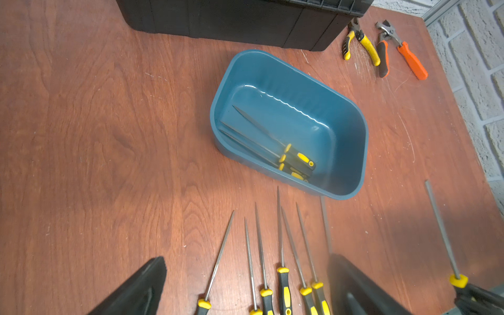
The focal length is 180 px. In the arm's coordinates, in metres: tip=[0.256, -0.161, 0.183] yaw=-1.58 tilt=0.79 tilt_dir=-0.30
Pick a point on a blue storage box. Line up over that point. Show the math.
Blue storage box: at (312, 118)
Where the gripper would land: (216, 231)
Error right in the picture ≈ 0.177 m
Error up in the picture ≈ 0.190 m
Picture right, in the arm's axes = (cos(yaw), sin(yaw)) = (cos(-1.58), sin(-1.58)) = (-0.009, -1.000)
Picture up, in the arm's axes = (-sin(yaw), cos(yaw)) = (1.000, -0.009)
Move = error right × picture right + error up × picture up = 0.177 × (-0.009, -1.000) + 0.190 × (1.000, -0.009) = (0.188, -0.179) m
Target = tip + move = (0.256, -0.161) + (0.188, -0.179) = (0.444, -0.340) m
Length of the move = √(0.188² + (-0.179)²) = 0.260 m
Already lined up (within 0.02 m)? 0.260 ≥ 0.02, so no
